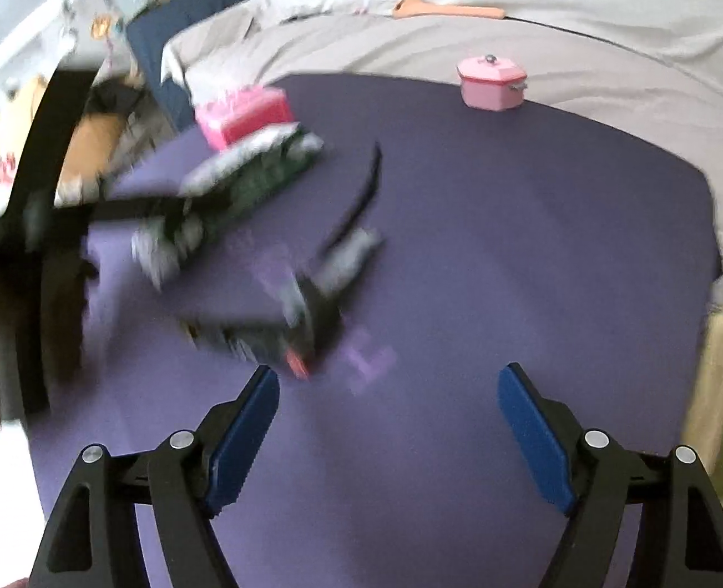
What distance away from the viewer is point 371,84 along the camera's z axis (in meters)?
0.360

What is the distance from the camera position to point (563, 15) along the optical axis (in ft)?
1.614

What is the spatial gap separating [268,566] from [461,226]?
0.192 metres

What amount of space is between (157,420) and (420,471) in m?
0.134

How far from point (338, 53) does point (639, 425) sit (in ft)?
2.707

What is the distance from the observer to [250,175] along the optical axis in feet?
0.761

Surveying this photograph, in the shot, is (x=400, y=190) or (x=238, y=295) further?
(x=400, y=190)

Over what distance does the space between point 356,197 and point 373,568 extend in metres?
0.204

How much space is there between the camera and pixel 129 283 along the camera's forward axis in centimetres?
22.5

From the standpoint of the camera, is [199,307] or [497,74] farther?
[497,74]

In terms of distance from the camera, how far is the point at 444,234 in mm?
182

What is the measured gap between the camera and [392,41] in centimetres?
54.7

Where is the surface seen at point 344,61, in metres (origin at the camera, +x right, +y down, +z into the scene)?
(-0.042, -0.452, 0.561)

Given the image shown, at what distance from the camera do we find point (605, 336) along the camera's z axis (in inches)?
4.91

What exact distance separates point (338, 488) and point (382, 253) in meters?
0.120

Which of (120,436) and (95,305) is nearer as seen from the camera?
(120,436)

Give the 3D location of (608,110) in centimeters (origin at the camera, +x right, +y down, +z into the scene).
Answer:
(29.2, -21.9, 28.7)

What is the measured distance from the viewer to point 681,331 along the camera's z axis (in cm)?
11.2

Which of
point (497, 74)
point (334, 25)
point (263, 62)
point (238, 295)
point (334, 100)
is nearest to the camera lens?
point (238, 295)

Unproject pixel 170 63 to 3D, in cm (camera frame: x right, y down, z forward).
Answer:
(-106.9, -121.9, 133.1)

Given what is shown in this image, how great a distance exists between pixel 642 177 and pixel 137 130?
2763mm

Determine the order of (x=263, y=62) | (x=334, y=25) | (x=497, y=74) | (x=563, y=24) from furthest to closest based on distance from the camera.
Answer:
(x=334, y=25) → (x=263, y=62) → (x=563, y=24) → (x=497, y=74)

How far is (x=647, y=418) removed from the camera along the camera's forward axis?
9.8 centimetres
